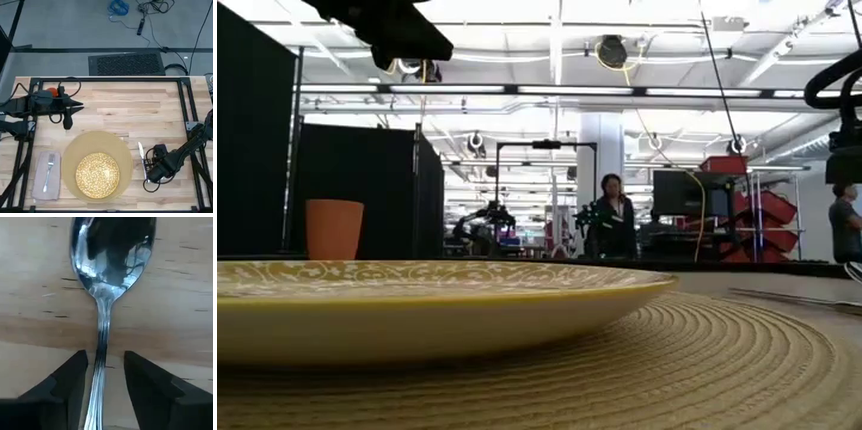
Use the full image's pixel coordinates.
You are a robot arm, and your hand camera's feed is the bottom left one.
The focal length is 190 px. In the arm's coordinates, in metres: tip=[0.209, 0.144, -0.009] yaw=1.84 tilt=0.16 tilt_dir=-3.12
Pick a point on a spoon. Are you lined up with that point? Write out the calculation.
Spoon: at (111, 252)
Going straight down, the gripper lands at: (103, 356)
Gap right in the picture ≈ 0.002 m
Gap up in the picture ≈ 0.056 m
Picture right, in the arm's axes = (cos(yaw), sin(yaw)) = (cos(1.84), sin(1.84)) = (-0.266, 0.964)
Picture up, in the arm's axes = (-sin(yaw), cos(yaw)) = (-0.964, -0.266)
Move = gap right × picture right + gap up × picture up = 0.002 × (-0.266, 0.964) + 0.056 × (-0.964, -0.266) = (-0.055, -0.013) m
Goal = tip + move = (0.209, 0.144) + (-0.055, -0.013) = (0.154, 0.131) m
Length of the move = √((-0.055)² + (-0.013)²) = 0.057 m
Lined up (within 0.02 m)? 0.057 ≥ 0.02, so no
